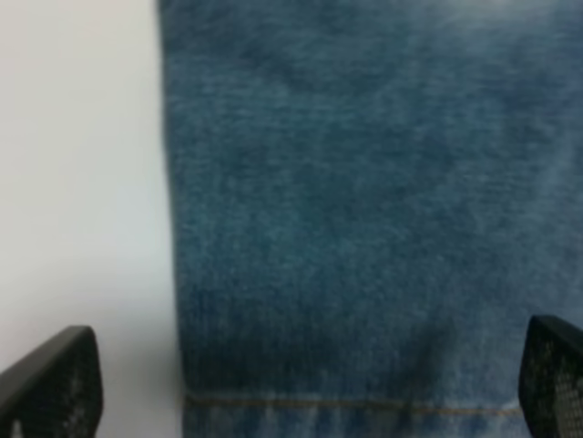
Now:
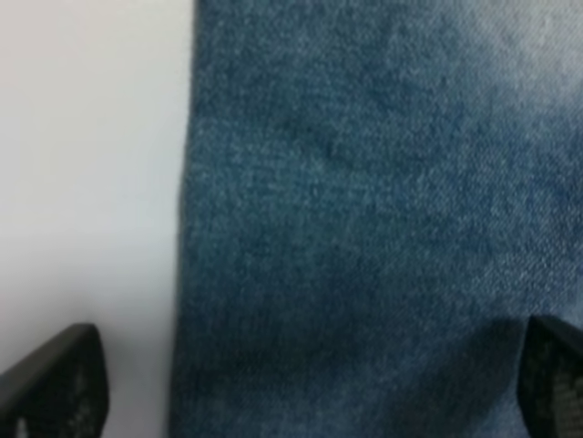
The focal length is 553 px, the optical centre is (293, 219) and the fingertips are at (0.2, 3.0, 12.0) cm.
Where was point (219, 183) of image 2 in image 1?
[196, 112]
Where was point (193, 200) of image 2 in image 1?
[174, 130]
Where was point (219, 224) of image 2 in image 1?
[200, 150]
